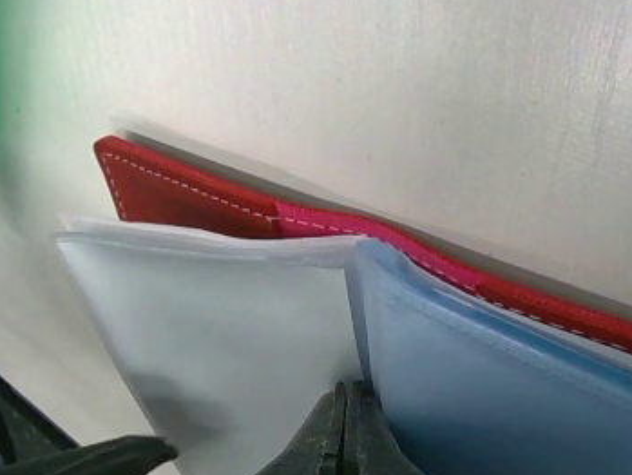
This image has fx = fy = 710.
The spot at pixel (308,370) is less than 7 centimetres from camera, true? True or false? false
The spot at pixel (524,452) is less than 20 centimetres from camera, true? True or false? true
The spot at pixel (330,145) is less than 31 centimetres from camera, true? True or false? true
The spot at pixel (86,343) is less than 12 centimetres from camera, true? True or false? false
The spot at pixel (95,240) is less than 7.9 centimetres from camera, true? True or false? false
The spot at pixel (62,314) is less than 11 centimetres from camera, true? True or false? false
